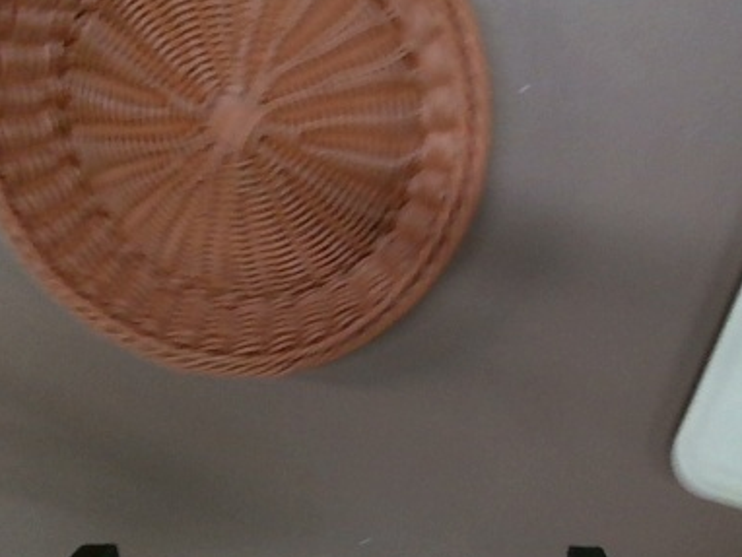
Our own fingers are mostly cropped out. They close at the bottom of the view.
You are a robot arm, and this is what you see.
need to line the fingers up with the round reddish-brown basket at 226,90, which way, left or right? Use a full sentence.
To reach the round reddish-brown basket at 226,90, the hand has to go left.
For the round reddish-brown basket at 226,90, give the up-or-down offset from the gripper's boresight in the wrist image. Use a full sentence.
Aligning the fingers with the round reddish-brown basket at 226,90, as seen in the wrist camera, takes a vertical move of 0.135 m up.
What's the approach-axis offset to the round reddish-brown basket at 226,90 from the fingertips? Use a full sentence.
Measured along the approach axis, the fingertips are short of the round reddish-brown basket at 226,90 by 0.301 m.
